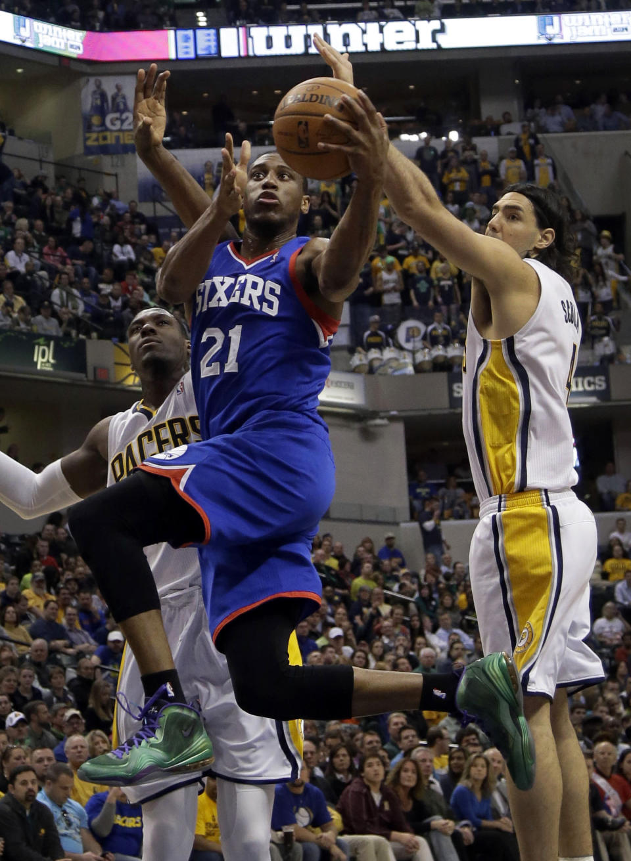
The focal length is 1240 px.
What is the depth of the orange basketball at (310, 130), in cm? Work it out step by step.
Edges: (317, 77), (318, 181)
Physical size ≈ 35.2 cm
Size in the image = √((318 − 317)² + (181 − 77)²) = 104 px
Depth = focal length × physical size / size in the image = 1240 × 35.2 / 104 = 419.7 cm
